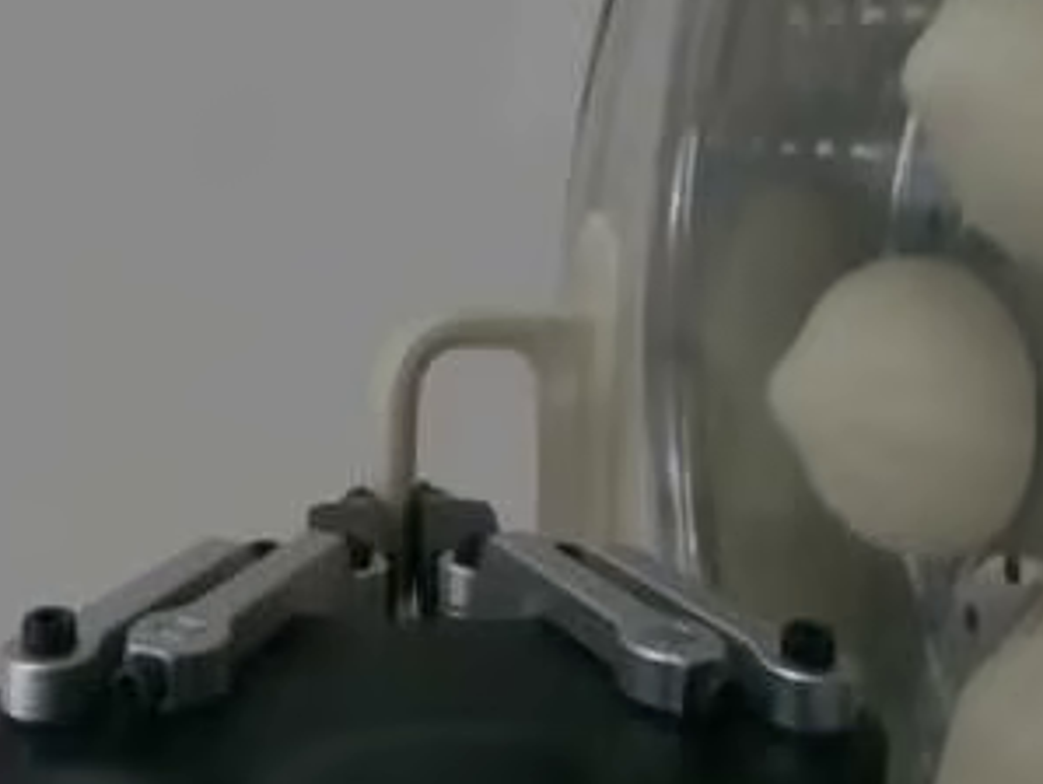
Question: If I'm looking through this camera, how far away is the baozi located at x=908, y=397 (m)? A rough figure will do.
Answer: 0.27 m.

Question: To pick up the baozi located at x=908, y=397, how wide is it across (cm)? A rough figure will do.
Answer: 7 cm.

